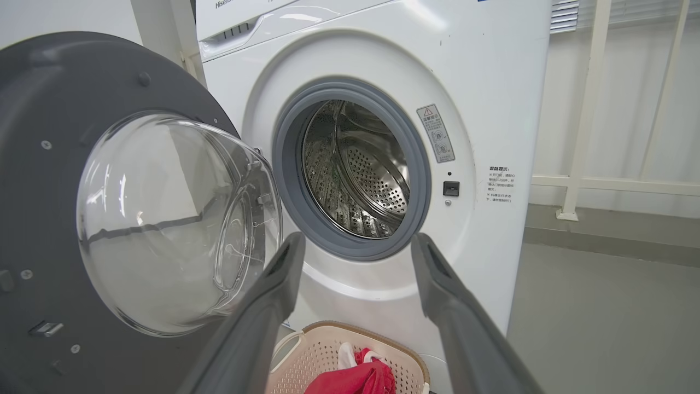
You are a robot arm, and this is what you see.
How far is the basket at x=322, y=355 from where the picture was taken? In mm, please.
606 millimetres.
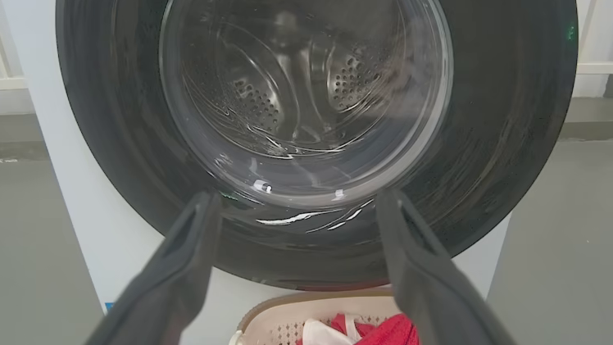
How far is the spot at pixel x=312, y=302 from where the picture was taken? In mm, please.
565 millimetres.
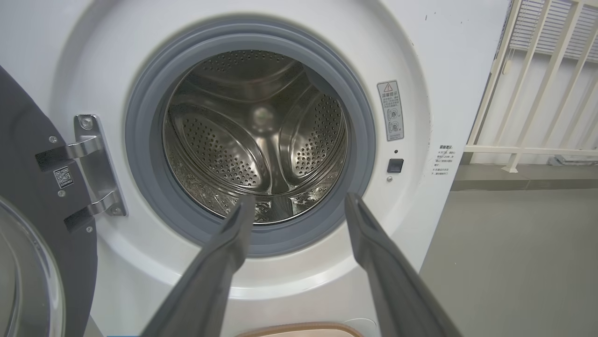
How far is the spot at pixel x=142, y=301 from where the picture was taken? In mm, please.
371 millimetres.
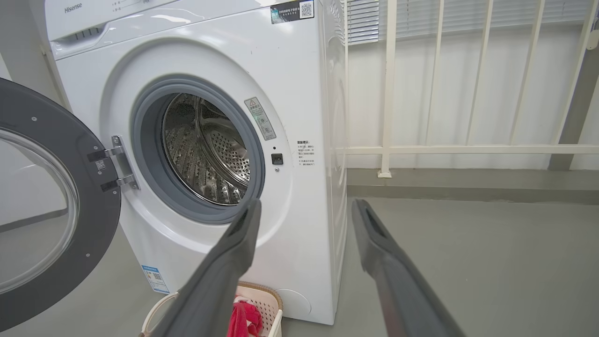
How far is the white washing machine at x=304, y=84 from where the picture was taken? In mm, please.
357 millimetres.
